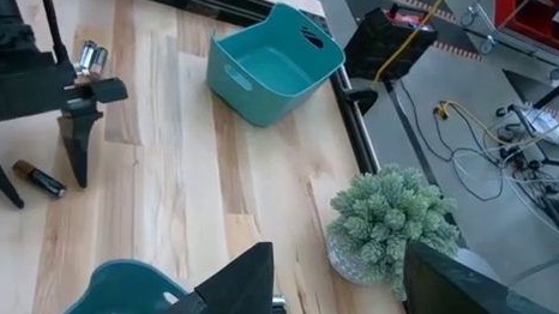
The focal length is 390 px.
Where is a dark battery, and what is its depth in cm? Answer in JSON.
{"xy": [26, 171], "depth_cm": 36.9}
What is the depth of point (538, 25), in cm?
354.2
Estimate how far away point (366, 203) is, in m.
0.411
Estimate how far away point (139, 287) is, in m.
0.317
